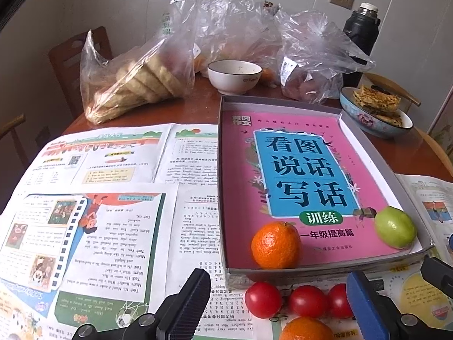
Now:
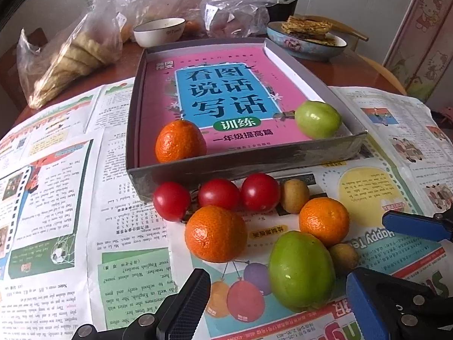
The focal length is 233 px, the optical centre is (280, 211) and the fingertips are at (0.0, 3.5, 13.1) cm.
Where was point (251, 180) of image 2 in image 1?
[337, 290]
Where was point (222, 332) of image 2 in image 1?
out of view
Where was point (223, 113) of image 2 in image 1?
[308, 201]
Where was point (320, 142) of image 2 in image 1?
[397, 257]
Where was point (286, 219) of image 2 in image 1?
[358, 324]
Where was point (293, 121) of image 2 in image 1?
[371, 222]
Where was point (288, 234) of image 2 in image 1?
out of view
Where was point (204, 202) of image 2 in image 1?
[295, 308]
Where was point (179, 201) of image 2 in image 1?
[271, 302]
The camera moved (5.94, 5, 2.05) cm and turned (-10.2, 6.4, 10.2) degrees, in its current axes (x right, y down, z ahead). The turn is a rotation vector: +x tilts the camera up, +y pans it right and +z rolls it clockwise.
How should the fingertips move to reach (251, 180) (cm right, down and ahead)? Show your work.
Match in image 1: (337, 290)
Lens distortion: too large to triangulate
Depth by eye ≈ 17.4 cm
Right of the camera = (x - centre x) · depth / focal length = (251 - 280) · 17.4 / 233 = -2.2 cm
Down from the camera = (y - centre y) · depth / focal length = (180 - 211) · 17.4 / 233 = -2.3 cm
From the fingertips = (right, down, depth) - fingertips = (-2.2, -2.3, 17.4) - (0.0, 3.5, 13.1) = (-2.2, -5.8, 4.3) cm
Is that point where the fingertips would close? no
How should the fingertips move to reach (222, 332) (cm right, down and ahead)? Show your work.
Match in image 1: out of view, so can't triangulate
Depth by eye ≈ 13.5 cm
Right of the camera ≈ -3.8 cm
Down from the camera ≈ 7.9 cm
From the fingertips = (right, down, depth) - fingertips = (-3.8, 7.9, 13.5) - (0.0, 3.5, 13.1) = (-3.8, 4.4, 0.4) cm
Is that point where the fingertips would close? no
